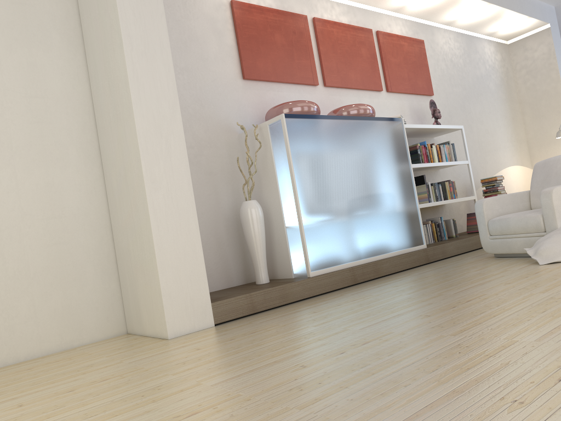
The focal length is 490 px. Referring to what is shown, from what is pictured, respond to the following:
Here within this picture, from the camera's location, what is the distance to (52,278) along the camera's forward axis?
3459mm

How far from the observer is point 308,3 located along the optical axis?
549 cm

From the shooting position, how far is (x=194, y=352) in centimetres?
264

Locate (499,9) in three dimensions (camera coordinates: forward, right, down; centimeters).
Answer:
(701, 316, -290)

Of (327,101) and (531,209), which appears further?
(327,101)

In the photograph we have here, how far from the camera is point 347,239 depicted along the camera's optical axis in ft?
14.3

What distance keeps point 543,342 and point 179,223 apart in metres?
2.30

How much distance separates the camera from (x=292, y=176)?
161 inches

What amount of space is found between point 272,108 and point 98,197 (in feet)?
5.69

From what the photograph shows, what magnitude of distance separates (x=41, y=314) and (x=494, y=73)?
25.0 feet

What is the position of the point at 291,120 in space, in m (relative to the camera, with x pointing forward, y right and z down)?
(4.16, 0.10, -0.77)

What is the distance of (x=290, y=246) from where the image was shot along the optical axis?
13.8ft

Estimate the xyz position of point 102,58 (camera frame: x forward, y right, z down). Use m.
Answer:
(3.57, -1.31, -1.12)

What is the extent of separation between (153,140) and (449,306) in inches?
84.9

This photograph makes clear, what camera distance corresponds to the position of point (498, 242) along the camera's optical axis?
4.53m

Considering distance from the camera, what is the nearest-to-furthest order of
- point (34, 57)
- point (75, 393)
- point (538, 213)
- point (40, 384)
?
point (75, 393), point (40, 384), point (34, 57), point (538, 213)

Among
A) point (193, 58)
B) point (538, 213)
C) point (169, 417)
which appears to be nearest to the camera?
point (169, 417)

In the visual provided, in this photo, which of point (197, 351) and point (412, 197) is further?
point (412, 197)

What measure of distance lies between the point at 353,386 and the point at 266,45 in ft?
13.2

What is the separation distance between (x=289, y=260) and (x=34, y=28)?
2.69 metres

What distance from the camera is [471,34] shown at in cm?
777

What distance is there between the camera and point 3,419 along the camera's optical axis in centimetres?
199

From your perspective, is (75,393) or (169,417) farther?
(75,393)
